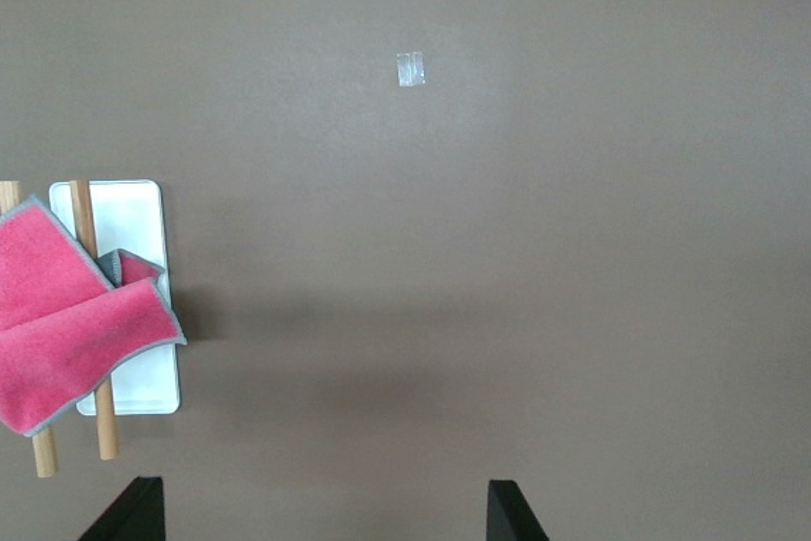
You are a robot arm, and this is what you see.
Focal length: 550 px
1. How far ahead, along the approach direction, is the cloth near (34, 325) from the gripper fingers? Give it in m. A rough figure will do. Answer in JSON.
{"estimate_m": 0.25}
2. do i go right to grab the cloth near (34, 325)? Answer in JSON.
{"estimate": false}
